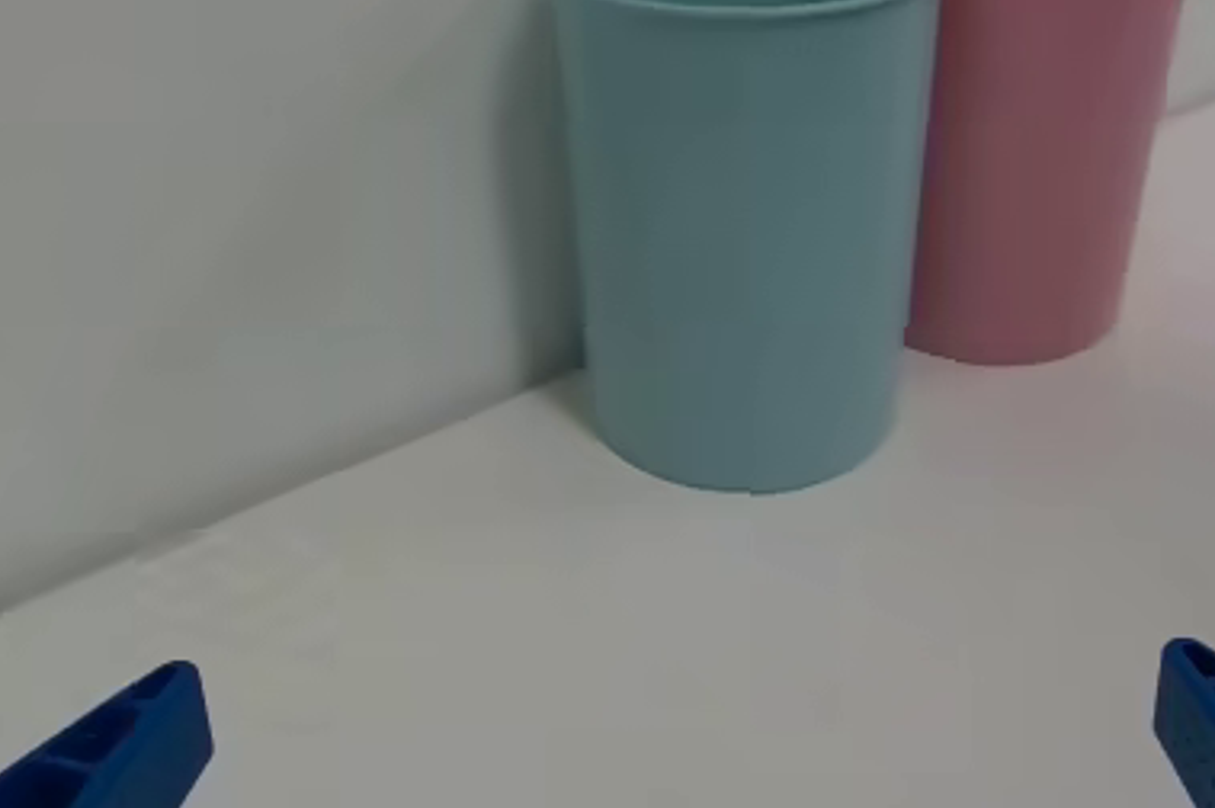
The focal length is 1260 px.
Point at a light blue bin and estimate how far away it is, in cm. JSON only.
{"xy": [745, 197], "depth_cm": 48.8}
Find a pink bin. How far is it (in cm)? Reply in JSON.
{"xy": [1046, 101], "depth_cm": 56.8}
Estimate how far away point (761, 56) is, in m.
0.45
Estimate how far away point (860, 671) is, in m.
0.48
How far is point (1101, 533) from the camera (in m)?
0.54
